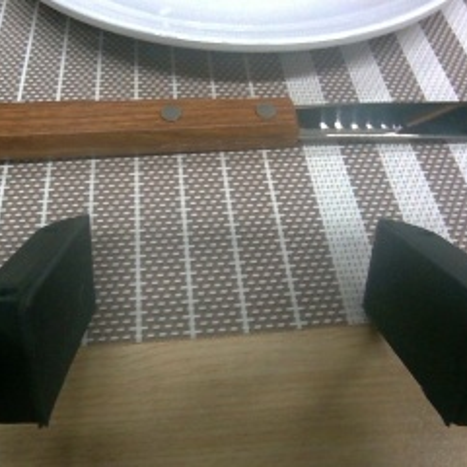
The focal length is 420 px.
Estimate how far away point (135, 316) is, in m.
0.102
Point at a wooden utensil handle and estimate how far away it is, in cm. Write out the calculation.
Location: (76, 129)
Edge pixels: (121, 102), (123, 154)
Size in pixels = sqrt((123 - 121)^2 + (154 - 102)^2) = 52 px
Real size: about 1.5 cm
Distance = focal length * real size / size in pixels = 420 * 1.5 / 52 = 12.1 cm
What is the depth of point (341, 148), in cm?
12.8
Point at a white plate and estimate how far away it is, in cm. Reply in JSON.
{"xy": [314, 32], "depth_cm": 12.9}
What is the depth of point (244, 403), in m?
0.092
